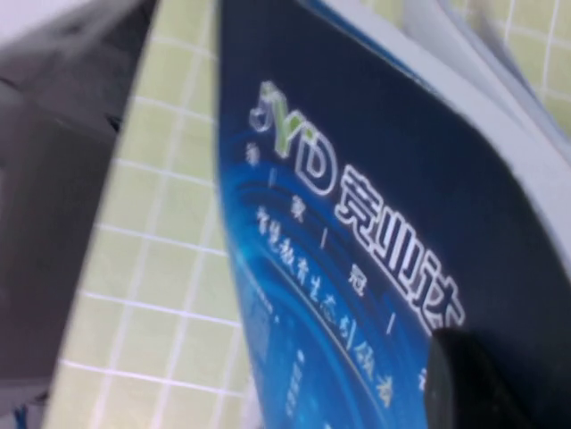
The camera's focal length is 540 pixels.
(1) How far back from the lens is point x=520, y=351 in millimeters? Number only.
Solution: 100
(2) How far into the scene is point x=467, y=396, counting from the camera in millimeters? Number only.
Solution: 86
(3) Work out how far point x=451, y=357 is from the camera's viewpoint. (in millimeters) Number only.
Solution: 100
